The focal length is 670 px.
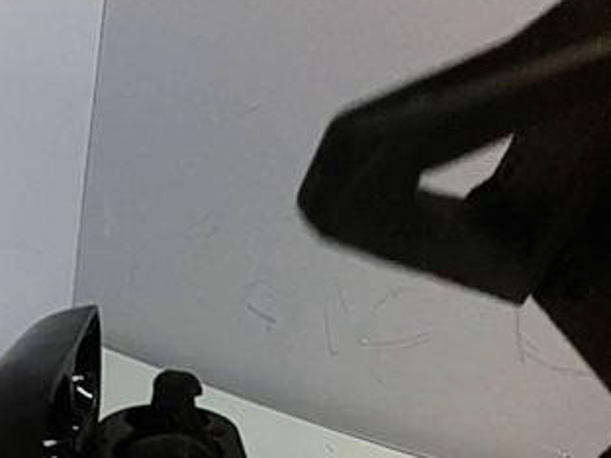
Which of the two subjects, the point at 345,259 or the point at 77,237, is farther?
the point at 77,237

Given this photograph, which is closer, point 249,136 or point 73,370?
point 73,370

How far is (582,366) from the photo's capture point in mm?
767

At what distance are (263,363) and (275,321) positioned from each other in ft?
0.202

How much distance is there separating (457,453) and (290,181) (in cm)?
41.4

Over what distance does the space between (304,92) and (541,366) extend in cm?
45.0

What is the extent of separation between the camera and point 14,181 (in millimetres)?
796

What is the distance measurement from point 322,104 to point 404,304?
0.267 m

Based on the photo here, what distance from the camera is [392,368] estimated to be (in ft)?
2.756

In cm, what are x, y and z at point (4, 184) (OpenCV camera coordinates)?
(-37.8, -5.7, 78.2)

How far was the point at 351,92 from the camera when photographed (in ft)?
2.668

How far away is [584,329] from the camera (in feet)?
0.430

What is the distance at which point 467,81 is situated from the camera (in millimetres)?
81

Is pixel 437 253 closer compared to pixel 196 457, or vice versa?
pixel 196 457

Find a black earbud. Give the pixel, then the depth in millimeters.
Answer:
[177,392], 99 millimeters

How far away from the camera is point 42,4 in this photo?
0.771 metres

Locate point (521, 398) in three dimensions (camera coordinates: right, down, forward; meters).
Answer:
(0.276, 0.207, 0.794)

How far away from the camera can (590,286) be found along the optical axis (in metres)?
0.129
